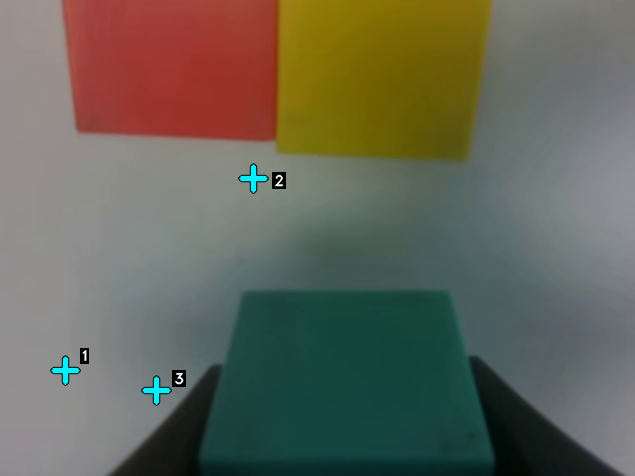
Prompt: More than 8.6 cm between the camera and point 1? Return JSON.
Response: {"value": true}

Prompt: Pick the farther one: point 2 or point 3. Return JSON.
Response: {"value": "point 3"}

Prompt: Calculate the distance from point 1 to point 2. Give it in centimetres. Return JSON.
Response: {"value_cm": 8.8}

